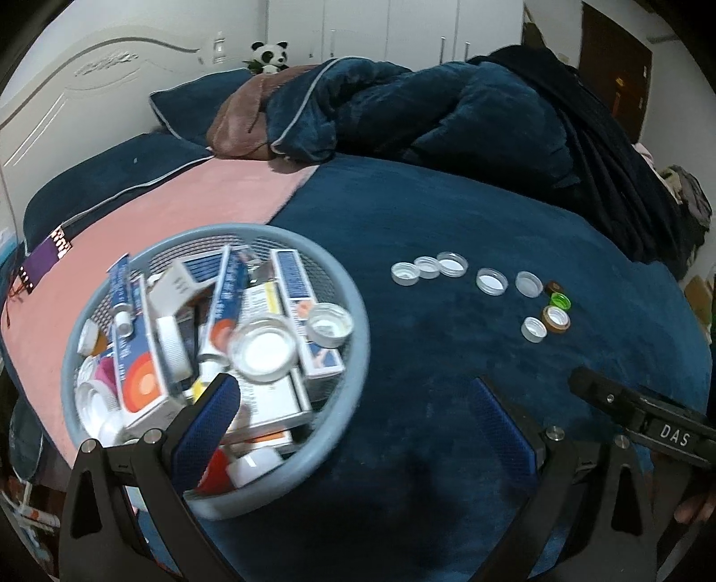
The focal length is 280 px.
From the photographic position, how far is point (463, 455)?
176mm

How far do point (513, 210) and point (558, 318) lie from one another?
0.315 meters

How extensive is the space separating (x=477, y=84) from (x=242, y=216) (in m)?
0.625

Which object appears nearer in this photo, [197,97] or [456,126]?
[456,126]

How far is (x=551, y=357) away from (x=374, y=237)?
11.23 inches

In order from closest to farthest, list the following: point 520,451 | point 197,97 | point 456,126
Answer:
point 520,451
point 456,126
point 197,97

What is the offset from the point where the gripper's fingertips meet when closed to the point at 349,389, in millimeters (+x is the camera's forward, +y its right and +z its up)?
(18, -4, -16)

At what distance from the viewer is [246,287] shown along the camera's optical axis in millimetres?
182

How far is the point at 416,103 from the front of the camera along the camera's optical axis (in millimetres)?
548

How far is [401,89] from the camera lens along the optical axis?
0.545 metres

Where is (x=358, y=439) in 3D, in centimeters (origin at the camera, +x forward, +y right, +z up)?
(18.9, 0.1, -10.6)

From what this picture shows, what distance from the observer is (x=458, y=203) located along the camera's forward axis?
1.613 feet

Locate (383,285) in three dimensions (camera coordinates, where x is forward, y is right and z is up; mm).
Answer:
(316, 31, 15)

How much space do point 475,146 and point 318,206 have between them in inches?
15.88

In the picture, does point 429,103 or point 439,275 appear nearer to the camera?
point 439,275

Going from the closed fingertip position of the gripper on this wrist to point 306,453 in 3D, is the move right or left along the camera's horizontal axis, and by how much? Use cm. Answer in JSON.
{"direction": "left", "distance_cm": 2.5}

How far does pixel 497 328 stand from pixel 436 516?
0.658 feet

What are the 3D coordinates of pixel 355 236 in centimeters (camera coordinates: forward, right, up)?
(39.1, -0.1, 9.0)

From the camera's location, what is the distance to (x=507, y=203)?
1.685ft

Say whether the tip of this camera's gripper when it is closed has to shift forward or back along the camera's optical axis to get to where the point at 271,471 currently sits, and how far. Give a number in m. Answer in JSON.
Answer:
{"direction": "back", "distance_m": 0.020}

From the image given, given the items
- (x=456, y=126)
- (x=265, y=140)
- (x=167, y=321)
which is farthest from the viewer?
(x=265, y=140)

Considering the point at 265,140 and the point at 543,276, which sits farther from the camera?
the point at 265,140

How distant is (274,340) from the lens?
0.154 meters

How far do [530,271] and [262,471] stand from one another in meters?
0.406

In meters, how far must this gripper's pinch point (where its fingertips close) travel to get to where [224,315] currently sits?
0.083

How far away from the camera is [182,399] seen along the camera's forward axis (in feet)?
0.405

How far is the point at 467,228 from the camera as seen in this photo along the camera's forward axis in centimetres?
42.5
